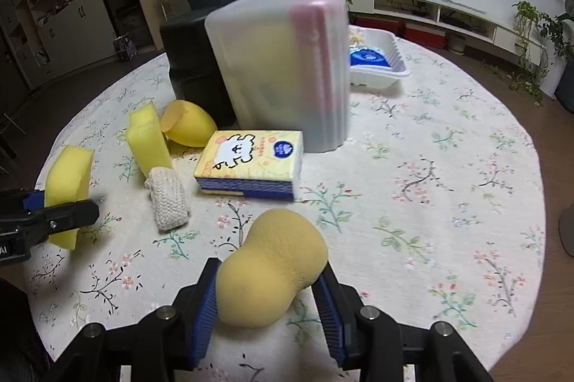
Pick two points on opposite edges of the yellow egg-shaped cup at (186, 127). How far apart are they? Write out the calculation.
Actual size ≈ 3.8 cm
Edges: (178, 144), (198, 105)
Apparent size = √((198 − 178)² + (144 − 105)²) = 44 px
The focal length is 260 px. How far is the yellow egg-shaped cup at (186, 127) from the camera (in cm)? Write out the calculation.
Distance = focal length × actual size / apparent size = 260 × 3.8 / 44 = 22.5 cm
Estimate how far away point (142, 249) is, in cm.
17.6
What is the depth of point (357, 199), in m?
0.178
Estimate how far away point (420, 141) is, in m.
0.205
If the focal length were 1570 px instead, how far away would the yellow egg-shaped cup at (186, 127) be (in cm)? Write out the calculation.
Distance = focal length × actual size / apparent size = 1570 × 3.8 / 44 = 135.6 cm
